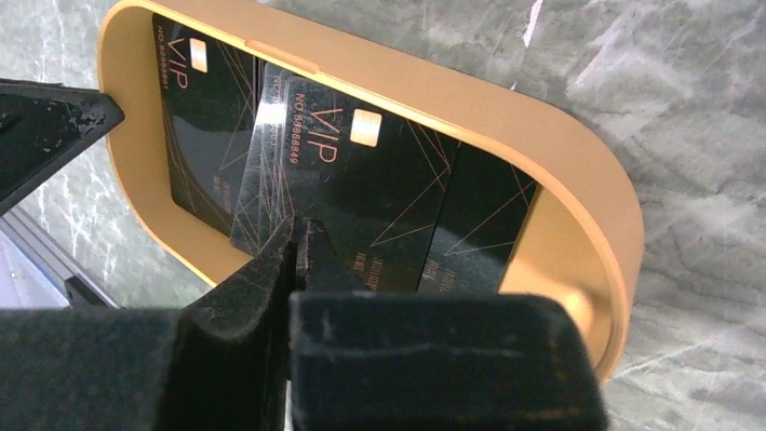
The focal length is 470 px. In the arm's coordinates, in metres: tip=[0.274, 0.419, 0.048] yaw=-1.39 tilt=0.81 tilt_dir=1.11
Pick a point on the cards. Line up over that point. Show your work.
Cards: at (202, 128)
Spot straight below the gripper: (332, 212)
Error right in the picture ≈ -0.058 m
Error up in the picture ≈ 0.020 m
Picture right, in the arm's axes = (cos(yaw), sin(yaw)) = (cos(-1.39), sin(-1.39)) = (0.180, -0.984)
Picture up, in the arm's axes = (-sin(yaw), cos(yaw)) = (0.984, 0.180)
Move = error right × picture right + error up × picture up = -0.058 × (0.180, -0.984) + 0.020 × (0.984, 0.180) = (0.009, 0.061) m
Target = tip + move = (0.274, 0.419) + (0.009, 0.061) = (0.283, 0.480) m
Length of the move = √(0.009² + 0.061²) = 0.062 m
Lined up before moving (within 0.02 m)? 0.062 ≥ 0.02, so no
